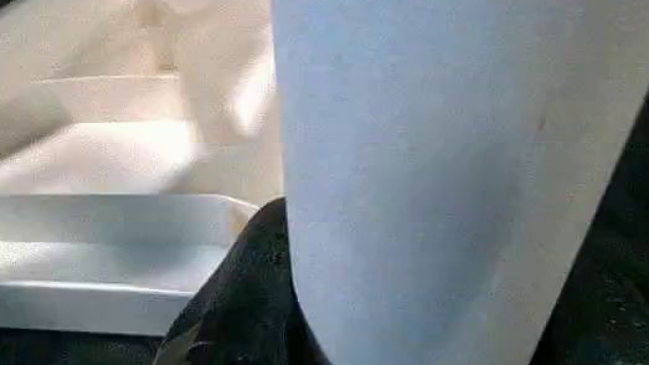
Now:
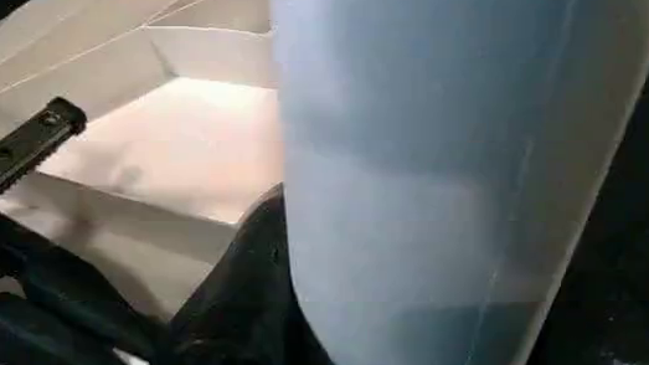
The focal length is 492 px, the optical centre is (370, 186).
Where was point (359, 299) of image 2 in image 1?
moved
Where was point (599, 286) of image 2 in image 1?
on the gripper
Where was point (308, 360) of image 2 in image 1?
on the gripper
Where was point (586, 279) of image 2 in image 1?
on the gripper
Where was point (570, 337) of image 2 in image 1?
on the gripper
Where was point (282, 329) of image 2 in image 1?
on the gripper
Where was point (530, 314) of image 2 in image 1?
on the gripper
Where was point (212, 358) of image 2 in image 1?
on the gripper
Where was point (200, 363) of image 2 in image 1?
on the gripper
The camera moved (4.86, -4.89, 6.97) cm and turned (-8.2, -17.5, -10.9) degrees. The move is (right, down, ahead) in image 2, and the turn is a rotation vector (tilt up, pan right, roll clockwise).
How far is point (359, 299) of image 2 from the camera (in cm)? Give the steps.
In image 1: it moved, so can't triangulate
Depth ≈ 6.1 cm
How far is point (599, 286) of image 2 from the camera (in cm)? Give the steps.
In image 1: it moves with the camera, so can't triangulate
Depth ≈ 7.2 cm
